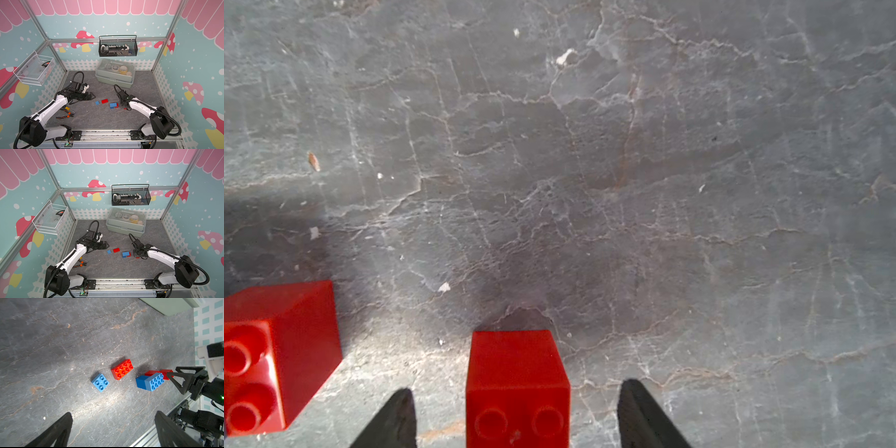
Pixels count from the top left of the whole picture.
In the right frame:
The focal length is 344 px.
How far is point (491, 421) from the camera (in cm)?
9.7
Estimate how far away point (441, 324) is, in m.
0.139
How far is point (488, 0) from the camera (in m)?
0.127
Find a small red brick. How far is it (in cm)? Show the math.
Location: (518, 402)
Opposite edges: (466, 412), (569, 411)
Size in pixels = sqrt((569 - 466)^2 + (412 - 411)^2) = 103 px
Real size ≈ 3.0 cm
Depth = focal length * real size / size in pixels = 344 * 3.0 / 103 = 10.0 cm
